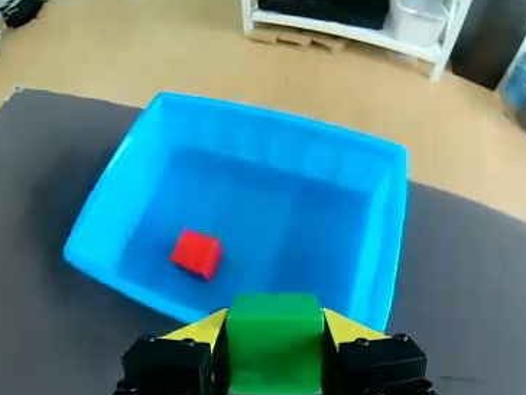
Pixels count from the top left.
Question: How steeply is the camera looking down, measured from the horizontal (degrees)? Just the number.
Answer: 61

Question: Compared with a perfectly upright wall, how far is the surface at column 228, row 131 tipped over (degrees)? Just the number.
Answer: 5

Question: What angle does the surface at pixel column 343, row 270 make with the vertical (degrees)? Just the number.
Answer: 88

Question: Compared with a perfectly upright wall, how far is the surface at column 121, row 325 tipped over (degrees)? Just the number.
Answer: 90

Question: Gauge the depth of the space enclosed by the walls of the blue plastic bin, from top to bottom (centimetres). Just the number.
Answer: 7.1

